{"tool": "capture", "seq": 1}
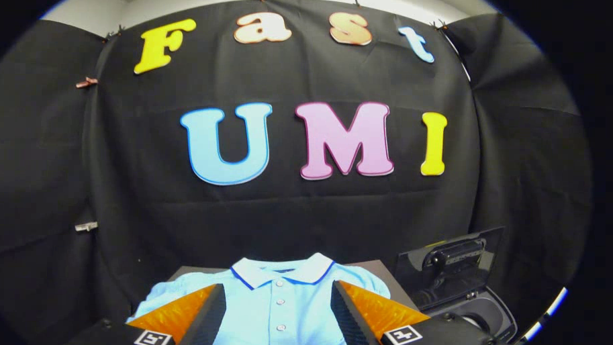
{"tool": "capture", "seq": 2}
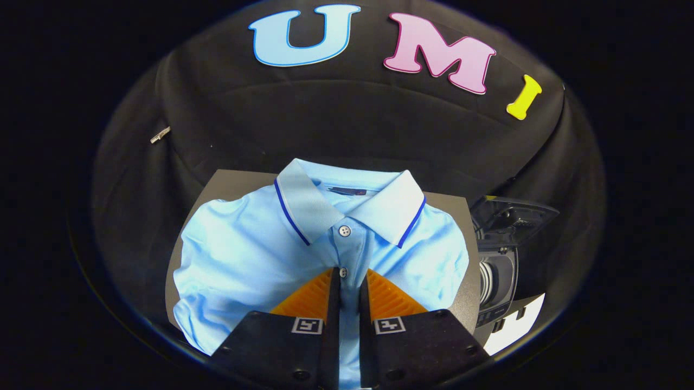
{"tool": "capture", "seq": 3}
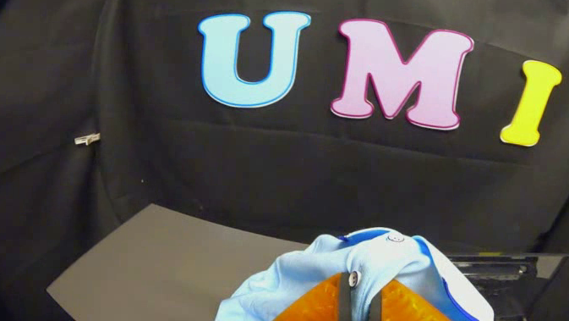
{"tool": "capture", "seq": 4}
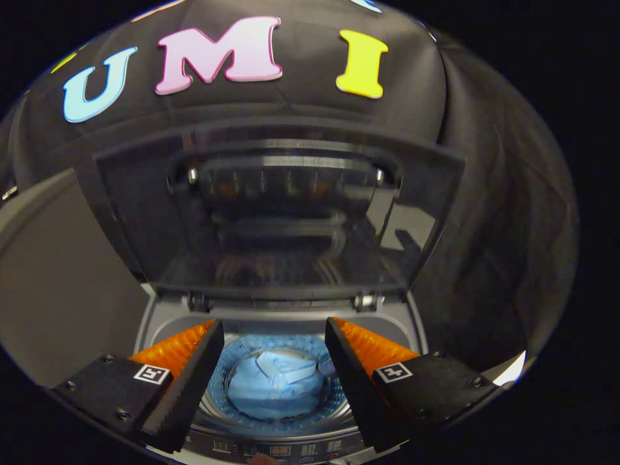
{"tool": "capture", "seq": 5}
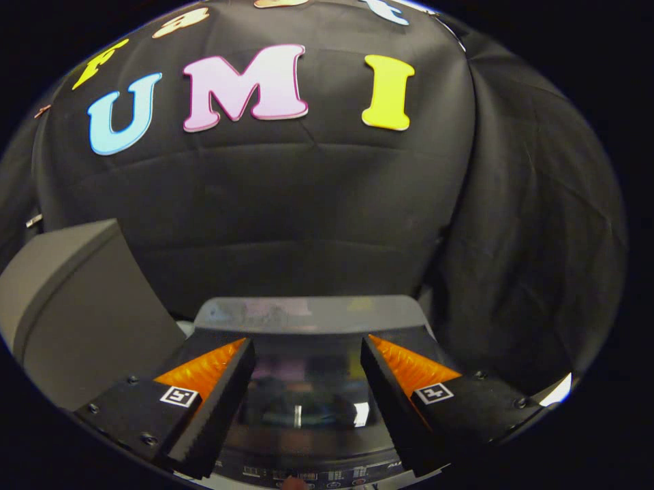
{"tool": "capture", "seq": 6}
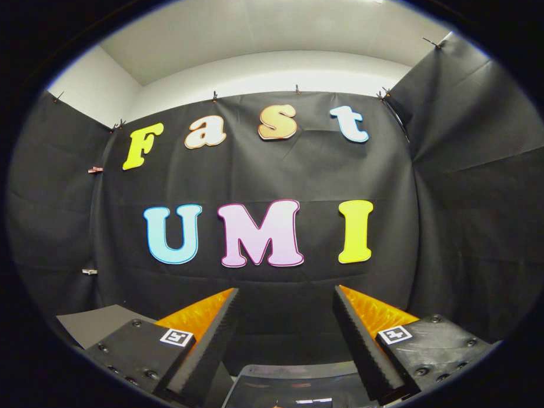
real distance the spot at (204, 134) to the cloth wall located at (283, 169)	39.4 centimeters
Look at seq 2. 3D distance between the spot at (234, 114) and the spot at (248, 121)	8.1 centimeters
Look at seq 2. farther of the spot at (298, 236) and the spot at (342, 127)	The spot at (342, 127)
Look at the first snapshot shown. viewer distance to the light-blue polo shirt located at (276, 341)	15.8 centimeters
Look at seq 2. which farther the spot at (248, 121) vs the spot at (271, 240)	The spot at (248, 121)
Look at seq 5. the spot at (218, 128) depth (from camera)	37.2 centimeters
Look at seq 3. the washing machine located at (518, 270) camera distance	29.9 centimeters
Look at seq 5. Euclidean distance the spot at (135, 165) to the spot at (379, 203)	63.4 centimeters
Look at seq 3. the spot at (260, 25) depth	68.7 centimeters
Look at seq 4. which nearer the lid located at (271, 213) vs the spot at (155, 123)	The lid located at (271, 213)
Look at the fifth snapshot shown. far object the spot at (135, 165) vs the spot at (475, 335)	The spot at (475, 335)
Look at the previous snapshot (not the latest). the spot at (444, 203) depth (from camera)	55.9 centimeters
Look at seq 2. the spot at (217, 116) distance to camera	48.5 centimeters
